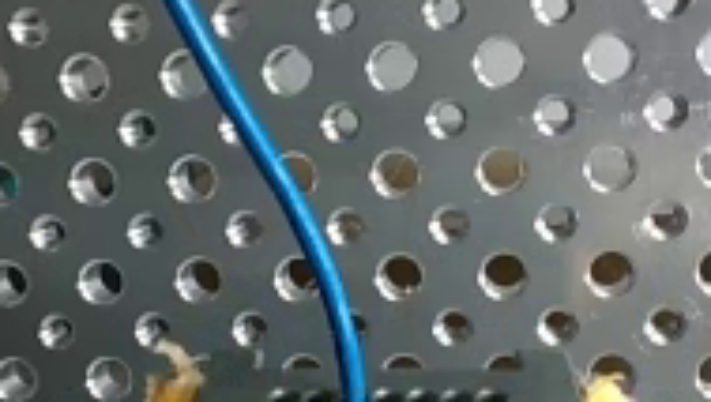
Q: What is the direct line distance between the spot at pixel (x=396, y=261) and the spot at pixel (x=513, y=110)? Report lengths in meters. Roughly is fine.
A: 0.04 m.
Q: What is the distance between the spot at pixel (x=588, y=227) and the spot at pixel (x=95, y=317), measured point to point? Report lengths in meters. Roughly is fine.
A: 0.10 m.
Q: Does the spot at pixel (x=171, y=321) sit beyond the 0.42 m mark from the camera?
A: No.
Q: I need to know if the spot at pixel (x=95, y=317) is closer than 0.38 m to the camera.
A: Yes.
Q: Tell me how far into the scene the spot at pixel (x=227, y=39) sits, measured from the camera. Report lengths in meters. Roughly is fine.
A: 0.22 m.
